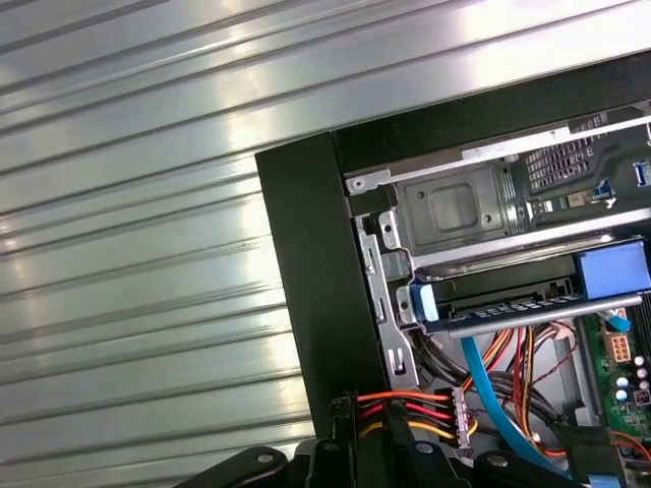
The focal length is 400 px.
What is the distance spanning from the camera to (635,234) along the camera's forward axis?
18.0 cm

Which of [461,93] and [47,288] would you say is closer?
[461,93]

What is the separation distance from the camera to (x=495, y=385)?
272 millimetres

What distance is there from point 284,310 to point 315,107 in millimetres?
179

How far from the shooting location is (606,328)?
0.971ft

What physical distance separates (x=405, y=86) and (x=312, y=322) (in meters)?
0.246

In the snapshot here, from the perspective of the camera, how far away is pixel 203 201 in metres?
0.363

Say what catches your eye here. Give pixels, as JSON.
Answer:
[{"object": "blue cable", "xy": [487, 394]}]

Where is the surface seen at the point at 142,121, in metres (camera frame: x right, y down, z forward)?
(-0.167, -0.117, 0.367)

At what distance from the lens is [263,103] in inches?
13.92

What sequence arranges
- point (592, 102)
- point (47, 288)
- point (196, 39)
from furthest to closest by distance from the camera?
point (47, 288)
point (196, 39)
point (592, 102)

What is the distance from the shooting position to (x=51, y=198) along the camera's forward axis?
1.245 feet

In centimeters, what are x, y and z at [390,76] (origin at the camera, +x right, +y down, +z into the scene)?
(5.5, -14.6, 34.0)

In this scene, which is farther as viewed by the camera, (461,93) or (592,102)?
(461,93)

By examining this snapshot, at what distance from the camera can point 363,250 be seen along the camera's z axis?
0.579 ft

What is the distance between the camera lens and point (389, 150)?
0.169 meters

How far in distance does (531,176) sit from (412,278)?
17.6 centimetres

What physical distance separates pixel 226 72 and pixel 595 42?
0.308 meters
